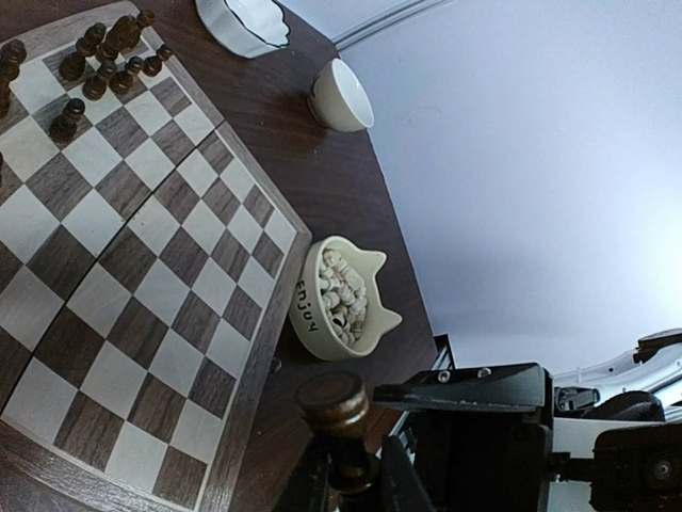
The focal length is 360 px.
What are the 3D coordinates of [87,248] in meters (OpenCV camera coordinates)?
(-0.139, -0.010, 0.154)

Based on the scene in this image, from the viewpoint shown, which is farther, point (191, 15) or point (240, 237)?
point (191, 15)

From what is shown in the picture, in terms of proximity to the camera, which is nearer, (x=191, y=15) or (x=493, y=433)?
(x=493, y=433)

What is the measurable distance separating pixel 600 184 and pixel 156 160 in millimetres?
717

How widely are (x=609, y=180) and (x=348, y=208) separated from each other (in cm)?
51.3

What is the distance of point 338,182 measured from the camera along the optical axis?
0.502 m

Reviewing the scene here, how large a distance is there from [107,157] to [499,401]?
240mm

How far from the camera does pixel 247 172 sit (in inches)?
11.45

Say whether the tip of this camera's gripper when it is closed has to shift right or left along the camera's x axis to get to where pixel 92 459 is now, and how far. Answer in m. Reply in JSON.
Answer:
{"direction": "left", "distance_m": 0.125}

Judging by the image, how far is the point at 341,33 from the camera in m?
0.709

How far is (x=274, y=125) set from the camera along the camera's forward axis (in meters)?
0.395

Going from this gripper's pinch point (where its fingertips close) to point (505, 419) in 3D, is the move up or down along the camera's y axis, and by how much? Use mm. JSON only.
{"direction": "down", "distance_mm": 18}

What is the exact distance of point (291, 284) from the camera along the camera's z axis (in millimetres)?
307

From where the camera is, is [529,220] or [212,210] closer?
[212,210]

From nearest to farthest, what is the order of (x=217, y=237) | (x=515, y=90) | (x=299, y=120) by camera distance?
(x=217, y=237) → (x=299, y=120) → (x=515, y=90)

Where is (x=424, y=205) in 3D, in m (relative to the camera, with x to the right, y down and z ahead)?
(0.153, -0.127, 0.731)

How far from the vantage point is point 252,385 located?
0.233 metres

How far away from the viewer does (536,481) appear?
0.122 m

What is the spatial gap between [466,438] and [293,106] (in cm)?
44.2

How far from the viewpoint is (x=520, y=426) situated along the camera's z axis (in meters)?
0.140

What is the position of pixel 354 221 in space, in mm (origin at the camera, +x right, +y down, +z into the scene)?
(4, -65, 514)

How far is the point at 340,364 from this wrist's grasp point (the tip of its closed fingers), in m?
0.291

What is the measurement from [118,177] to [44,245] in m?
0.066

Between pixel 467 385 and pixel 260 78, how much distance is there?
417 mm

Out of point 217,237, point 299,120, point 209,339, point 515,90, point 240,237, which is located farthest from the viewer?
point 515,90

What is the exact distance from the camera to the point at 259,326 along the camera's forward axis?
25.7 cm

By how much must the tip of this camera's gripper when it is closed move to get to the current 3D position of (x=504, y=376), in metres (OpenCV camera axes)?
(0.060, -0.009, 0.037)
